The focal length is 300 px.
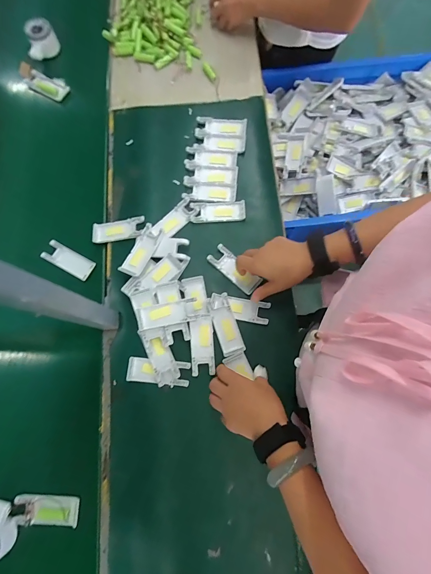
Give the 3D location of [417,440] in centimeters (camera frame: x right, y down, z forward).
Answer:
(12.7, 9.6, 18.7)

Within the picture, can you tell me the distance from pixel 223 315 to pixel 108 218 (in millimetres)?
310

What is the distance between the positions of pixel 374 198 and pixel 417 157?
0.123 m

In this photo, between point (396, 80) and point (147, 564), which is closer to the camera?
point (147, 564)

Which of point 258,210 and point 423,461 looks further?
point 258,210

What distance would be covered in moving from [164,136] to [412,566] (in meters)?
0.714

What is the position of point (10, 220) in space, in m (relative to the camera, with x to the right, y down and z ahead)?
(-0.791, -0.256, 1.154)

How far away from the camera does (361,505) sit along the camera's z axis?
188mm

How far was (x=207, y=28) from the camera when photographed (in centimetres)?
71.0

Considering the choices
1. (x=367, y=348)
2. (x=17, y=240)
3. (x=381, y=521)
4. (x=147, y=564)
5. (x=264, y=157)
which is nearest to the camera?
(x=381, y=521)

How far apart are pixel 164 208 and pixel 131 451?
1.461 feet

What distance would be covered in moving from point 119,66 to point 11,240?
0.837 m

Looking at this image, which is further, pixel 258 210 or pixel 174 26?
pixel 174 26

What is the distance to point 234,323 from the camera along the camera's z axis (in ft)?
1.734

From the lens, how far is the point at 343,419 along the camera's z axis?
0.762ft

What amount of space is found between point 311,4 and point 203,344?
2.151 feet

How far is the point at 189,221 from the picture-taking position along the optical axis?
0.579 m

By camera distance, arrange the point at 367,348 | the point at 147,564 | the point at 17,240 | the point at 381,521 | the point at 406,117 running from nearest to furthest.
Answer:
the point at 381,521, the point at 367,348, the point at 147,564, the point at 406,117, the point at 17,240

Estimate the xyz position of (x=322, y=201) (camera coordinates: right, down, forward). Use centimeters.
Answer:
(24.0, -19.1, 67.1)

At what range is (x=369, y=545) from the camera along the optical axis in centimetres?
17.3

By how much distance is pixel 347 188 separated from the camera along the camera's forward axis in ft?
2.180

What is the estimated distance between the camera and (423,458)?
17.9cm

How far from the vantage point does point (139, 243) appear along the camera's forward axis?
550 mm
